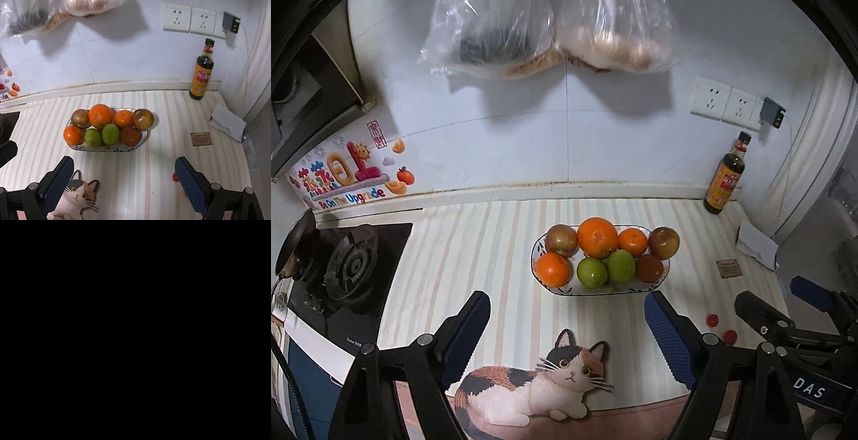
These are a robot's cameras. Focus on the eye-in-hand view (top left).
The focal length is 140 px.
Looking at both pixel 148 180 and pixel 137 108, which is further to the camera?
pixel 137 108

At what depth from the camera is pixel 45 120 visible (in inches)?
18.52

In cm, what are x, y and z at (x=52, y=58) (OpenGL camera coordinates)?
(-29.7, 19.8, -40.6)

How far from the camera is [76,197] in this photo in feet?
0.954

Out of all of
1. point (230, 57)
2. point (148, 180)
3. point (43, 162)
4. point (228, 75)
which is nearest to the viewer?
point (148, 180)

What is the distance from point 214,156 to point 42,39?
67.6cm

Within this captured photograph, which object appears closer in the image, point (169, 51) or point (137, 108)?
point (169, 51)

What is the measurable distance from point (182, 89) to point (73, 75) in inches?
17.39

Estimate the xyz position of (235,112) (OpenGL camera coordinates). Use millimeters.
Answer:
(416, 0, -448)

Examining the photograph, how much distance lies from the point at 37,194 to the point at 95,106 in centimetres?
35.7

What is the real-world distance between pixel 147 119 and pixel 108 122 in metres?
0.113

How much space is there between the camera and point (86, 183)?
1.050 feet

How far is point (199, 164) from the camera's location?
1.121 feet

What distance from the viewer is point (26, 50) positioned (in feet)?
1.157

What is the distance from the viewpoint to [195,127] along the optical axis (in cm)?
42.0

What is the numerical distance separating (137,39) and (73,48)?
0.211 meters

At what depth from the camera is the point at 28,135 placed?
0.426m

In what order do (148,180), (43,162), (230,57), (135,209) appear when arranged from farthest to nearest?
(230,57) > (43,162) > (148,180) > (135,209)

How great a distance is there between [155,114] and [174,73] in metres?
0.179

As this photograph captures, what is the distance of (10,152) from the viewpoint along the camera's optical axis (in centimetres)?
8.8

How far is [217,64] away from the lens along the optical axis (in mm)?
442

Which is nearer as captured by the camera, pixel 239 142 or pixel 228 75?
pixel 239 142

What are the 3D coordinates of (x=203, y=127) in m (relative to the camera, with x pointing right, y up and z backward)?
(0.232, -0.056, -0.418)
